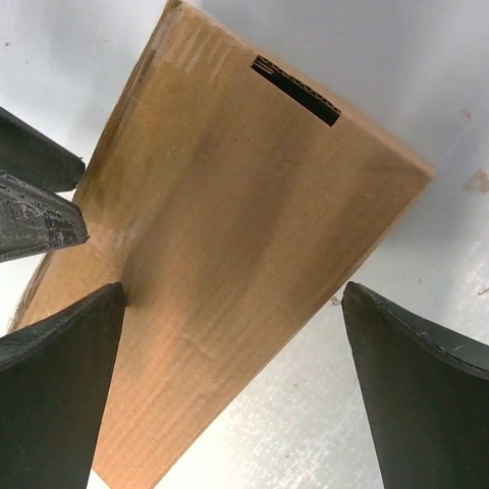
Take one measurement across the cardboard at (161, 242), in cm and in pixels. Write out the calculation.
True size: about 10.0 cm
Edges: (81, 182), (288, 339)
Size in pixels = sqrt((288 - 81)^2 + (339 - 182)^2) = 260 px
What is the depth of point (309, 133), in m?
0.129
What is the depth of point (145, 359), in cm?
16.5
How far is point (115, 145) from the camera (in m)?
0.151
